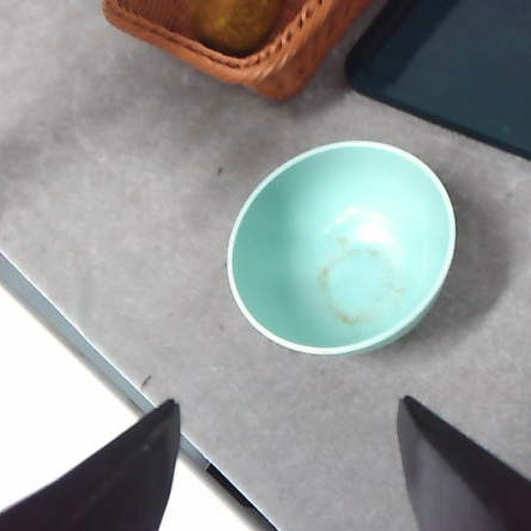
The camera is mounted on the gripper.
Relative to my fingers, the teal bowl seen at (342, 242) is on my right.
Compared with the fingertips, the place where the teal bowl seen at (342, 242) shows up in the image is higher.
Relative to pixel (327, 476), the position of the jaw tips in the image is higher.
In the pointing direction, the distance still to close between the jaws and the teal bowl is 22 centimetres.
